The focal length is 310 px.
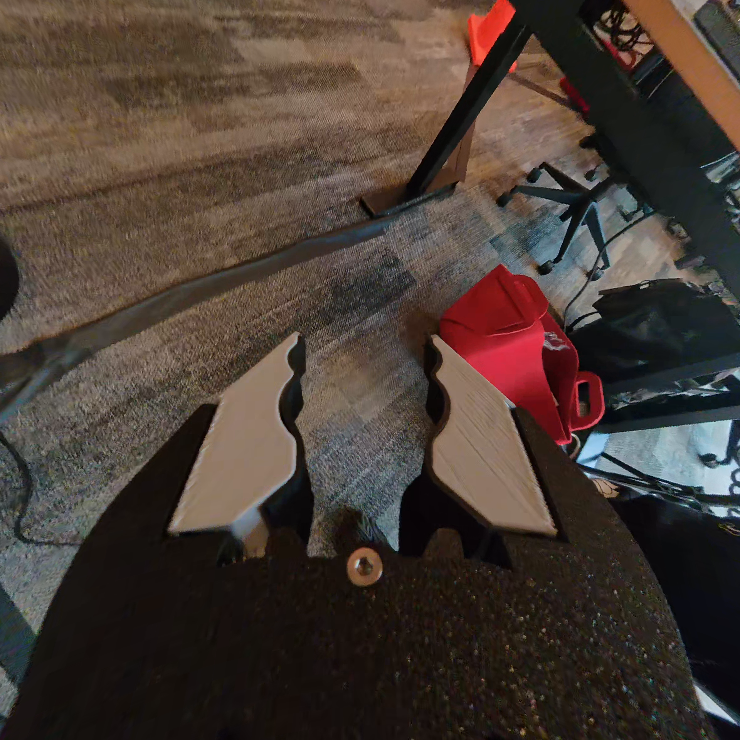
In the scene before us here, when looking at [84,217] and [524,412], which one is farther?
[84,217]

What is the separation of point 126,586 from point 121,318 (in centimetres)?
86.3

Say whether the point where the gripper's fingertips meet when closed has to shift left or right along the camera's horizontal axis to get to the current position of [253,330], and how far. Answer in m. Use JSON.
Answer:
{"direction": "left", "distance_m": 0.313}

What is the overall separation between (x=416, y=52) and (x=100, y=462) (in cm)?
227.6

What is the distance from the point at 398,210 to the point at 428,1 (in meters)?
1.781

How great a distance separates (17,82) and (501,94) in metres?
2.257

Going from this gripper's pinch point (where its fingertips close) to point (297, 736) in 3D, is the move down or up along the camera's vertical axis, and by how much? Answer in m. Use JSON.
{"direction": "down", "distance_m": 0.058}

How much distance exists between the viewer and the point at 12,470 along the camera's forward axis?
1.869 ft

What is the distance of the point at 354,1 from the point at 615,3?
168.9cm

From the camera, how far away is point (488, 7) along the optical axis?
2254mm

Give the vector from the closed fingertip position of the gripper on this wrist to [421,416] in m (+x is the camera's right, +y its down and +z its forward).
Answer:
(0.159, 0.157, 0.807)

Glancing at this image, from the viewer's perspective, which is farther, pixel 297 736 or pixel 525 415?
pixel 525 415

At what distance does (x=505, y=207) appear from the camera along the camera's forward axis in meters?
1.523

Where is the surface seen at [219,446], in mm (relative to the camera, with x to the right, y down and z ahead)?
(-38, 19, 79)

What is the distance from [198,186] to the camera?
89.5cm

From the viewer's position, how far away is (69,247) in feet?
2.351

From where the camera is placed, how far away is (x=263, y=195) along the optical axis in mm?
974

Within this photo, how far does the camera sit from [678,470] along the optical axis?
1.431 m

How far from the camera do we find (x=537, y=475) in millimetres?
72

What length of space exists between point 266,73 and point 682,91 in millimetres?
1495

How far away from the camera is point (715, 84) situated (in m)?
0.433

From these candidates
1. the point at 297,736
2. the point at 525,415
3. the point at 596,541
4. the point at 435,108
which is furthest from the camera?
the point at 435,108

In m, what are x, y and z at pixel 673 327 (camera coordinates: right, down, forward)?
(1.072, -0.152, 1.098)

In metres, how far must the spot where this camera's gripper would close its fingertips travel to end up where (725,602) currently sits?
0.431

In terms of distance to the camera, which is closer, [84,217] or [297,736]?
[297,736]

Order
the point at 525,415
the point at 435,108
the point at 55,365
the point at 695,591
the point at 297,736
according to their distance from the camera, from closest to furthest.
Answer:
the point at 297,736 → the point at 525,415 → the point at 695,591 → the point at 55,365 → the point at 435,108

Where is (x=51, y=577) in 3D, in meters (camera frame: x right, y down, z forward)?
(-0.563, 0.366, 0.548)
